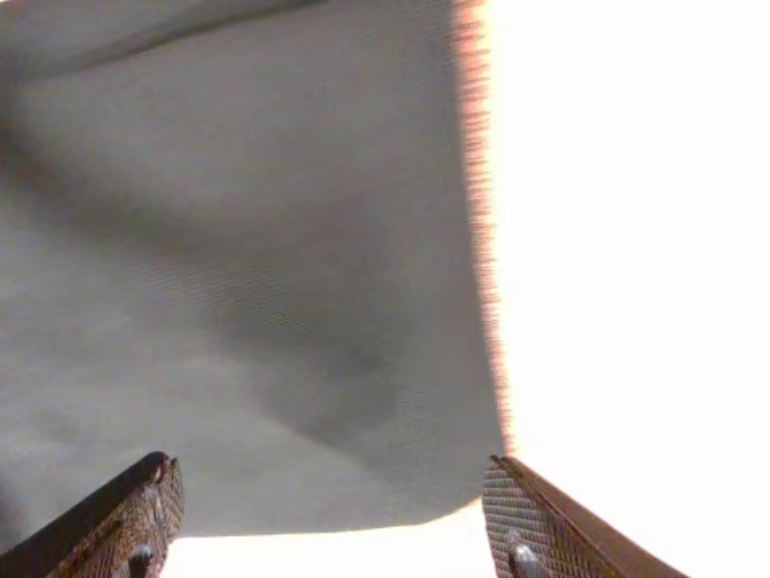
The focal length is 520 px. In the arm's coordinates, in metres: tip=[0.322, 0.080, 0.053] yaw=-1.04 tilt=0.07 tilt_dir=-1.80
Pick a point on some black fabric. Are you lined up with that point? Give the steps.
Black fabric: at (149, 265)
Where the gripper would land: (322, 305)
Error right in the image ≈ -0.048 m
Error up in the image ≈ 0.013 m
Image right, in the arm's axes = (cos(yaw), sin(yaw)) = (cos(-1.04), sin(-1.04)) = (0.506, -0.862)
Image up, in the arm's axes = (-sin(yaw), cos(yaw)) = (0.862, 0.506)
Move = error right * image right + error up * image up = -0.048 * (0.506, -0.862) + 0.013 * (0.862, 0.506) = (-0.013, 0.048) m
Goal = tip + move = (0.322, 0.080) + (-0.013, 0.048) = (0.309, 0.128) m
Distance to move = sqrt((-0.013)^2 + 0.048^2) = 0.050 m
Lined up (within 0.02 m)? 0.050 >= 0.02, so no
